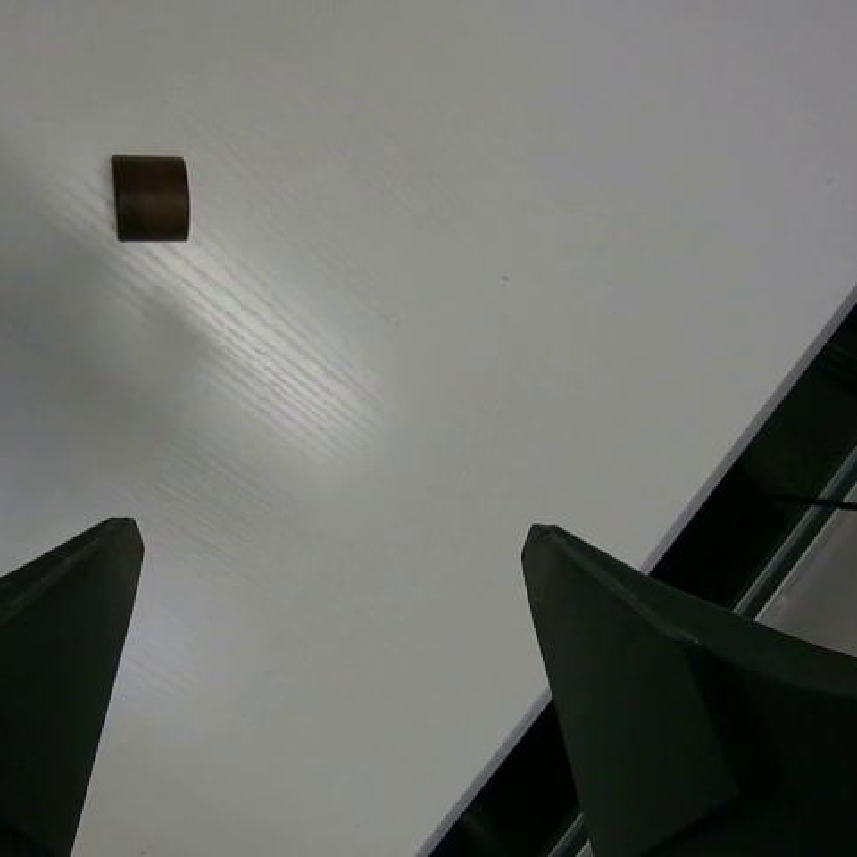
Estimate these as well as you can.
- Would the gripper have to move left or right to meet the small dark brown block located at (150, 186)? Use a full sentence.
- Measured against the claw, the small dark brown block located at (150, 186) lies left.
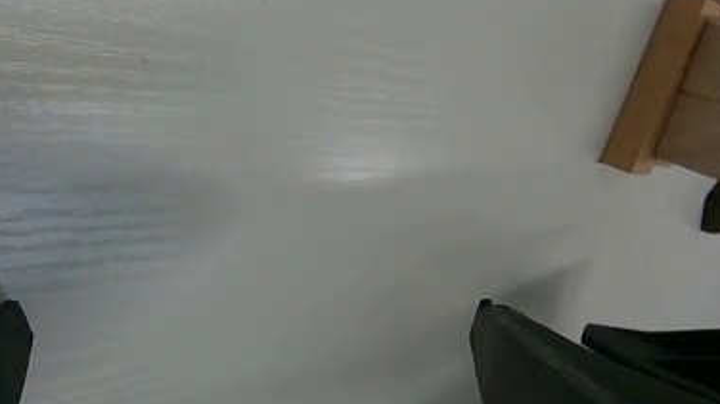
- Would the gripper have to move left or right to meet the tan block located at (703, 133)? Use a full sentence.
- Measured against the claw, the tan block located at (703, 133) lies right.
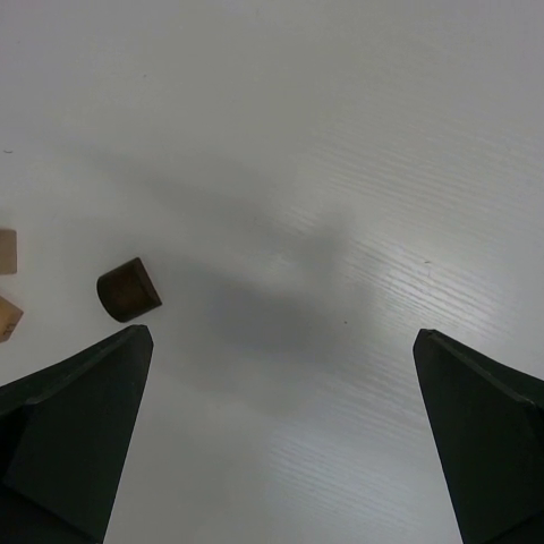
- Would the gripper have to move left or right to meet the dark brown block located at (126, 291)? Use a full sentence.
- Measured against the claw, the dark brown block located at (126, 291) lies left.
